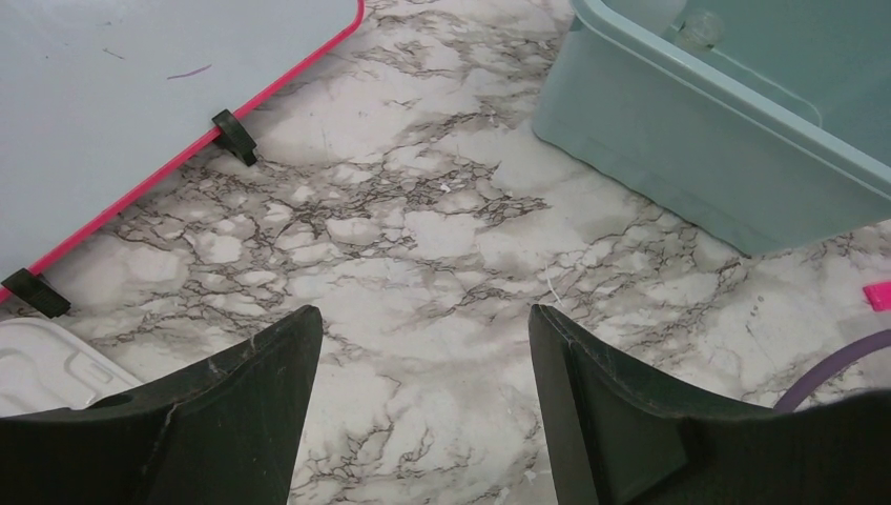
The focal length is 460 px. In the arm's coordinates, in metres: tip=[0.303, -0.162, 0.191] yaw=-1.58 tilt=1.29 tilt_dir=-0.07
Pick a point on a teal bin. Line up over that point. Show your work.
Teal bin: pixel (734, 123)
Spot straight below the gripper: (380, 389)
Gap right in the picture ≈ 0.207 m
Gap up in the picture ≈ 0.152 m
Picture right, in the arm's axes = (cos(yaw), sin(yaw)) = (cos(-1.58), sin(-1.58)) = (-0.009, -1.000)
Picture up, in the arm's axes = (-sin(yaw), cos(yaw)) = (1.000, -0.009)
Move = gap right × picture right + gap up × picture up = 0.207 × (-0.009, -1.000) + 0.152 × (1.000, -0.009) = (0.150, -0.208) m
New position = tip + move = (0.303, -0.162) + (0.150, -0.208) = (0.453, -0.370) m
Length of the move = √(0.150² + (-0.208)²) = 0.256 m
Lined up to begin with (within 0.02 m)? 0.256 ≥ 0.02, so no
